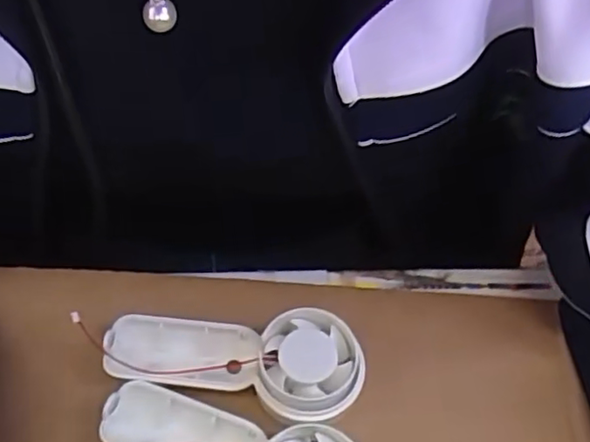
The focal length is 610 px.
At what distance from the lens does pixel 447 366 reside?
28.5 centimetres

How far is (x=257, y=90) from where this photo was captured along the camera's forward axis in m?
0.238

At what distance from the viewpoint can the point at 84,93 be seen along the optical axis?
0.234 m

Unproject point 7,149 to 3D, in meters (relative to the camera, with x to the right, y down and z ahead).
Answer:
(-0.123, -0.031, 0.253)

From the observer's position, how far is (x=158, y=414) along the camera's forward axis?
256 millimetres

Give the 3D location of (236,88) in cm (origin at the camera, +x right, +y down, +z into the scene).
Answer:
(-2.3, -5.2, 23.8)

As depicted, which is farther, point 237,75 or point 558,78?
point 237,75

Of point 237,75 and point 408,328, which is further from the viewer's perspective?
point 408,328

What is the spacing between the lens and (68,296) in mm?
296

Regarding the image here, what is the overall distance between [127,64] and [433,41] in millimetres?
112

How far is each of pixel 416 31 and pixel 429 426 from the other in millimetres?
164

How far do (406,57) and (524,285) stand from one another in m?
0.147

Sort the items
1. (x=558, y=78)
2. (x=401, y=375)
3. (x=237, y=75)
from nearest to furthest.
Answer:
(x=558, y=78), (x=237, y=75), (x=401, y=375)

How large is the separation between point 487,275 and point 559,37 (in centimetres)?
14.6

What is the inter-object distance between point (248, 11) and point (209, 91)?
0.037 meters

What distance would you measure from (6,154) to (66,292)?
0.255ft

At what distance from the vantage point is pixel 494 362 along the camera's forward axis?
11.32 inches

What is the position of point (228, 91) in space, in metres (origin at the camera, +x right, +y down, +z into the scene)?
(-0.026, -0.051, 0.240)

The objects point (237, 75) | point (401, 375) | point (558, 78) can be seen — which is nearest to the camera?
point (558, 78)

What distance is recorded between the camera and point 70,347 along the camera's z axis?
0.281 meters

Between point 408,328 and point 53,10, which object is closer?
point 53,10

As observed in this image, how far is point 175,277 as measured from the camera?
1.023 feet

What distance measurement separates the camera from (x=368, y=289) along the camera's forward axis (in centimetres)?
30.6
